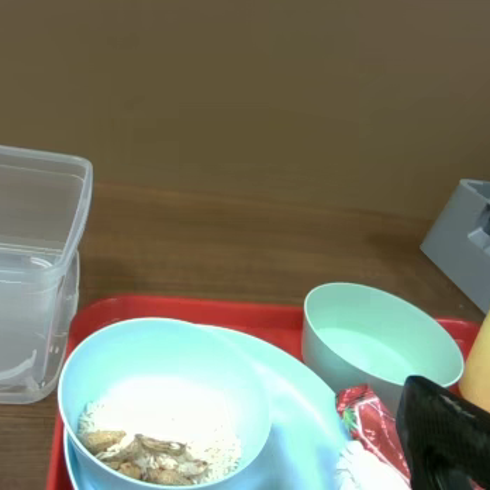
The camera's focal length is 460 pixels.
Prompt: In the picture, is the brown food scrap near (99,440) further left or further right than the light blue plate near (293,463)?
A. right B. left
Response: B.

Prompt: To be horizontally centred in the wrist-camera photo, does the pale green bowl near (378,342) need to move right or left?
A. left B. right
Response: A.

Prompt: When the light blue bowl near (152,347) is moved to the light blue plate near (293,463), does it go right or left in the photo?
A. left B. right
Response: B.

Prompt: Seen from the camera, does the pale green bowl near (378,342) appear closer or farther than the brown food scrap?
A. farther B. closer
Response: A.

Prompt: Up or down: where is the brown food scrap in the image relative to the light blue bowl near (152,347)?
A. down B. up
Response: A.

